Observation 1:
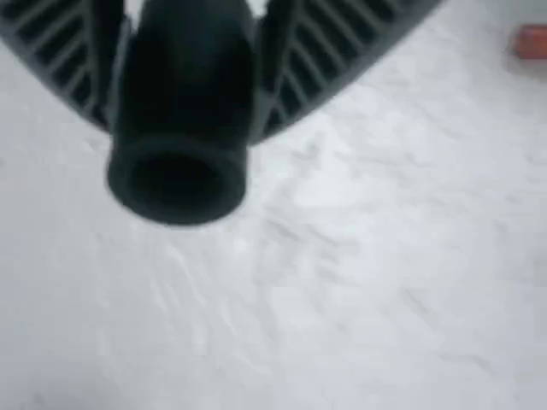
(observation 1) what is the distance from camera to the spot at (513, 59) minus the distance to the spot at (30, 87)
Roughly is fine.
-35 millimetres.
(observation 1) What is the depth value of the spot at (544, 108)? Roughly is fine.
169 millimetres.
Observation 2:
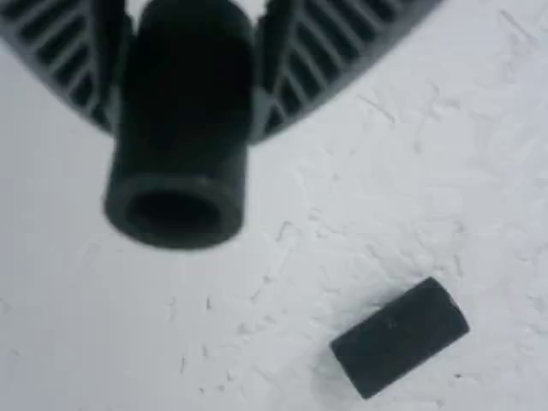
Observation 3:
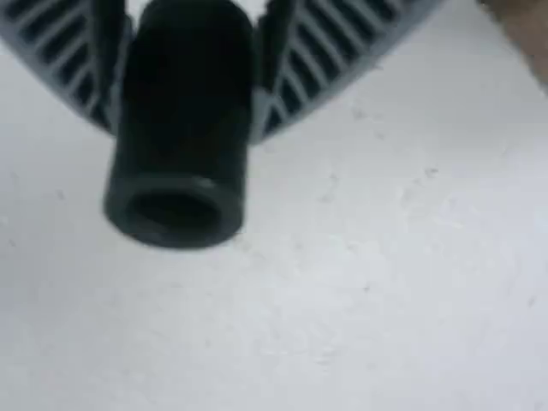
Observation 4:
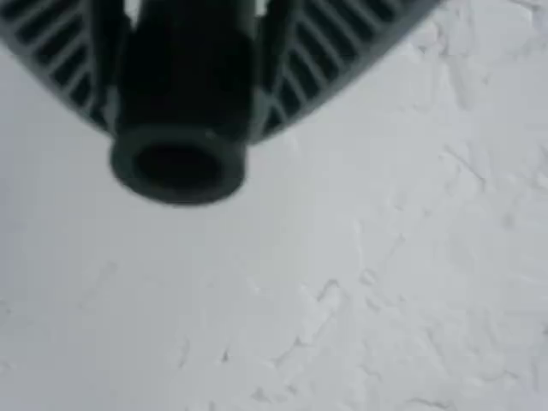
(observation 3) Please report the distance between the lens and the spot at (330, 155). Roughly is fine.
282 millimetres.
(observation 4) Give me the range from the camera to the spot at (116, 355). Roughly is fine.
188 millimetres.
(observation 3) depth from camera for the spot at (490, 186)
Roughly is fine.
263 millimetres.
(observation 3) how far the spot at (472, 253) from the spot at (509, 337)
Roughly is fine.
53 millimetres.
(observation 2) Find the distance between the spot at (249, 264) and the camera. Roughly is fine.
223 millimetres.
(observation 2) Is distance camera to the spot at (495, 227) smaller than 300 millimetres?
Yes.
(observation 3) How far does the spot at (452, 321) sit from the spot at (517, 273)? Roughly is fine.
51 millimetres.
